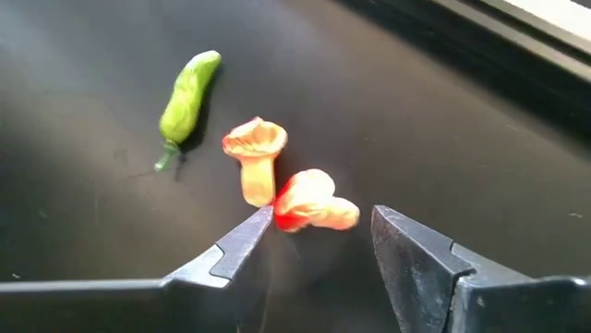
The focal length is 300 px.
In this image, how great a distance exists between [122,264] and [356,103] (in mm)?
134

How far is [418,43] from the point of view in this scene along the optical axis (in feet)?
0.53

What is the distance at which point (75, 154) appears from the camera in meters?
0.15

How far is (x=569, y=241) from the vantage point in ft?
0.41

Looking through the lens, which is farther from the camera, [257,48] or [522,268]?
[257,48]

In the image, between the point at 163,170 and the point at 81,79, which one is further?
the point at 81,79

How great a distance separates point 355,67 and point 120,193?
13.6cm

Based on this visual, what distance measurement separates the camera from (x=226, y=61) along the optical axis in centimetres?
16.7

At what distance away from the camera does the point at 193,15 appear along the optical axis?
181 millimetres

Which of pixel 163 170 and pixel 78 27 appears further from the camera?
pixel 78 27

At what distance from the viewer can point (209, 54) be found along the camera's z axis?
158 mm

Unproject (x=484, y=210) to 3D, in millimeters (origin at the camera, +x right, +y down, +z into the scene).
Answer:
(81, 19, 132)

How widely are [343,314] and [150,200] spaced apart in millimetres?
102

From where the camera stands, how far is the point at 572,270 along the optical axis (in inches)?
4.80

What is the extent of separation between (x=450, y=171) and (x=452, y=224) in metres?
0.02

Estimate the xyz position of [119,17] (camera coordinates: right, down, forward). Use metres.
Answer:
(-0.113, -0.093, 0.184)

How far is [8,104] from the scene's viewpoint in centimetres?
16.8

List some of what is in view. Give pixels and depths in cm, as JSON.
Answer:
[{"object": "green pod", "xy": [187, 92], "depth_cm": 14.6}, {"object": "pale bulb", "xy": [256, 154], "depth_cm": 12.5}]
